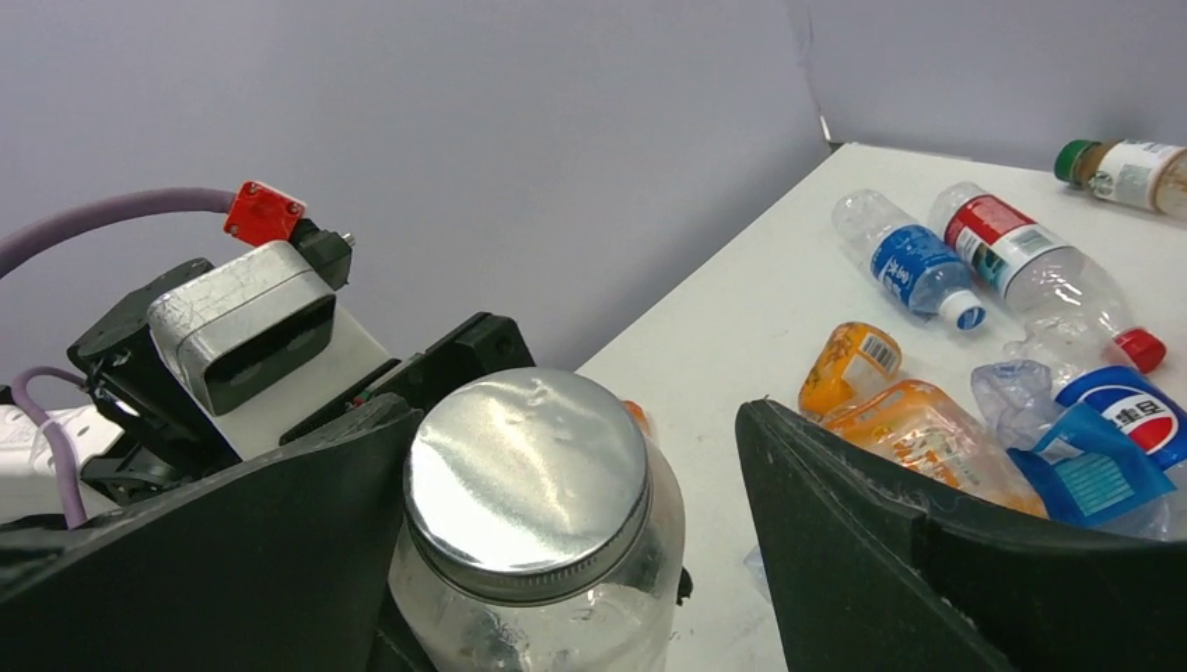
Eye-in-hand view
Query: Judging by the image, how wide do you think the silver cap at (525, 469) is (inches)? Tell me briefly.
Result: Somewhere near 1.8 inches.
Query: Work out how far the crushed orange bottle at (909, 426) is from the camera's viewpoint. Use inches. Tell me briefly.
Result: About 16.7 inches.
